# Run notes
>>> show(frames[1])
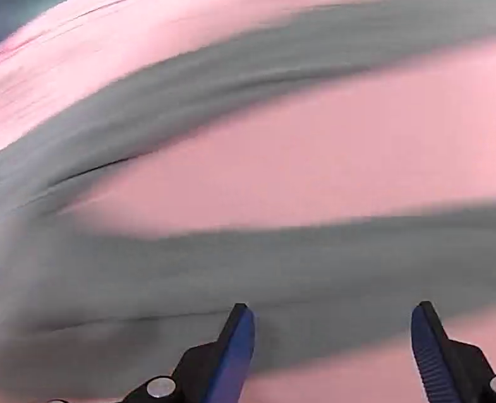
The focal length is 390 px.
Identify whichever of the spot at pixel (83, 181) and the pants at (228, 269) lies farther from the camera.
The spot at pixel (83, 181).
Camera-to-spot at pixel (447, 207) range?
~19.9 centimetres.
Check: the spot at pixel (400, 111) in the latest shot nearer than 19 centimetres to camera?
No.
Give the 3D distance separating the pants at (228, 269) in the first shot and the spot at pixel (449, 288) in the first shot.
~12.1 centimetres.
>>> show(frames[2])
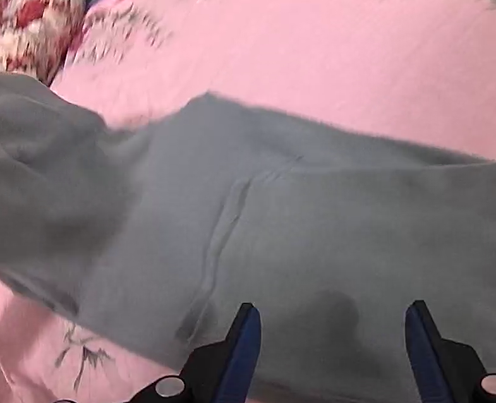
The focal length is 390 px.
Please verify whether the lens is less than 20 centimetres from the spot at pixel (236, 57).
No.
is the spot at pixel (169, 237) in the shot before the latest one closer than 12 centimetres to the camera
No.
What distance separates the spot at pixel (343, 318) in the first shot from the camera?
~18.3 centimetres.
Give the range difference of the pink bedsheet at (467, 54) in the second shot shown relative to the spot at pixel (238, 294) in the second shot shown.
~3.0 centimetres.
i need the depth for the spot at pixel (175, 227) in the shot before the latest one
~24.9 centimetres.
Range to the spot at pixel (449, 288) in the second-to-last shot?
~17.3 centimetres.
